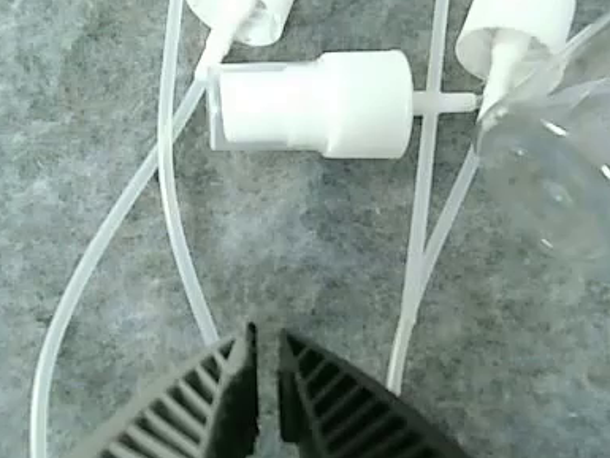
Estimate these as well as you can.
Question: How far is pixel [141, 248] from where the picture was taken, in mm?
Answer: about 148 mm

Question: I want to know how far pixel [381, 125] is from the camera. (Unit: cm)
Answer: about 13.5 cm

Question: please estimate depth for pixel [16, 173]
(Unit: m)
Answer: about 0.154 m

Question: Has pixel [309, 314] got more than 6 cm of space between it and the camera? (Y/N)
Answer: Y

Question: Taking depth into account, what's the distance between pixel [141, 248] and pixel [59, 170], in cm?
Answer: about 2.5 cm

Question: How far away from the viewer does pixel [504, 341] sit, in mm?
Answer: about 139 mm

